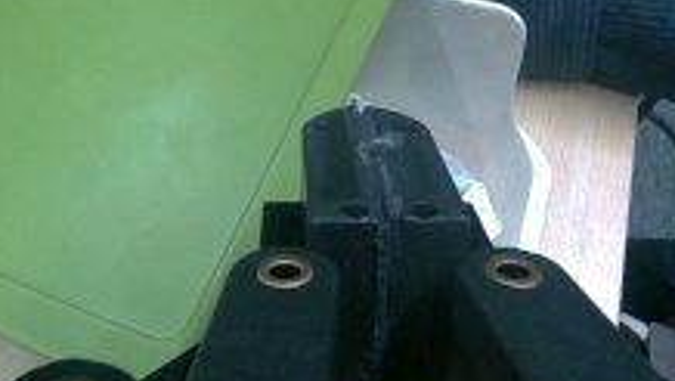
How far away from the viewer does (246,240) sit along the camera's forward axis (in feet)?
0.466

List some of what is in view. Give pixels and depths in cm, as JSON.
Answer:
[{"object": "green lid", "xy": [75, 103], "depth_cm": 16.4}]

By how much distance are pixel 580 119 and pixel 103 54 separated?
0.747 ft

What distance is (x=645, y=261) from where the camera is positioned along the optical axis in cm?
42.9

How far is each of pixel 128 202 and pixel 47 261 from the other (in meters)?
0.021

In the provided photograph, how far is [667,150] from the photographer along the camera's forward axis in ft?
3.420

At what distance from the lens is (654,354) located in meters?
0.332

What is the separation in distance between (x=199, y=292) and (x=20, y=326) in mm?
35

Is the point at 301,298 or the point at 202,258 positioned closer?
the point at 301,298

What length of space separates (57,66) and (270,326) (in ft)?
0.434

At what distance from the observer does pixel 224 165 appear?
154mm

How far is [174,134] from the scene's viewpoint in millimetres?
159

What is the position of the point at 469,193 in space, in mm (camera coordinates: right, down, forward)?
(44, 1, 230)

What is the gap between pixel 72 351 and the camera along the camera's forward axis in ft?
0.421

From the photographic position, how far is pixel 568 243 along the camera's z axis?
287 millimetres

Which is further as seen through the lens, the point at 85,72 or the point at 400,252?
the point at 85,72

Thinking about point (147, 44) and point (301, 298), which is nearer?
point (301, 298)

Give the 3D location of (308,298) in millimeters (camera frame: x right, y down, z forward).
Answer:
(-3, 11, 71)
